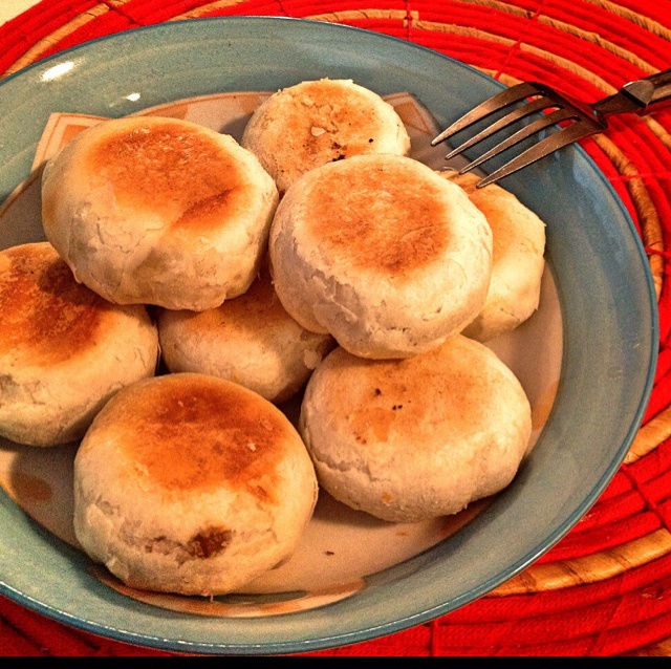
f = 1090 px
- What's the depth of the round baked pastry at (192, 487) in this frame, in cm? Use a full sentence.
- The round baked pastry at (192, 487) is at a depth of 30.5cm.
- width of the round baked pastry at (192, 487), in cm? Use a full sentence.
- Edge to edge, the round baked pastry at (192, 487) spans 6.9cm.
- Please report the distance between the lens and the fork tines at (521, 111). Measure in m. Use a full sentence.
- From where the picture was taken, the fork tines at (521, 111) is about 0.405m away.
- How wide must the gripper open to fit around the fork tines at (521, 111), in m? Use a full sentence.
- The true width of the fork tines at (521, 111) is 0.029m.
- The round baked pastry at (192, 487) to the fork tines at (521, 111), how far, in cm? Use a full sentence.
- distance from the round baked pastry at (192, 487) to the fork tines at (521, 111) is roughly 19.3cm
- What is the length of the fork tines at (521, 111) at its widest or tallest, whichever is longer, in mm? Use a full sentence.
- The real-world length of the fork tines at (521, 111) comes to approximately 58mm.
